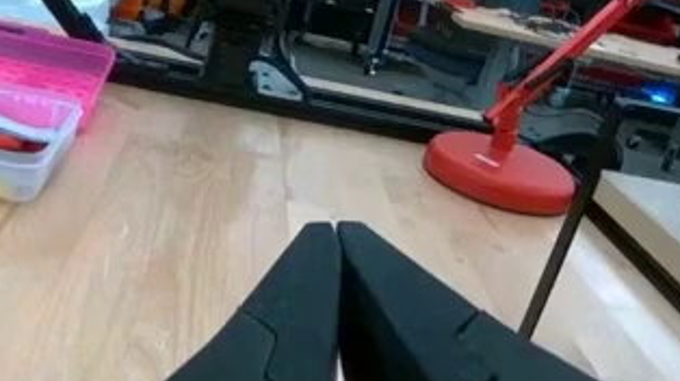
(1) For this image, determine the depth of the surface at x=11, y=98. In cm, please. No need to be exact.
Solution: The depth is 55 cm.
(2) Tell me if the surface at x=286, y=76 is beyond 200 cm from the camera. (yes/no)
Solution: no
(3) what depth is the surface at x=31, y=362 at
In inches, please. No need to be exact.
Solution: 13 in or so.
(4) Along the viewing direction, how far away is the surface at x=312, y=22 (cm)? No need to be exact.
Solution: 435 cm or so.
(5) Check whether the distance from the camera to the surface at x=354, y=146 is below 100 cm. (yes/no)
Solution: yes
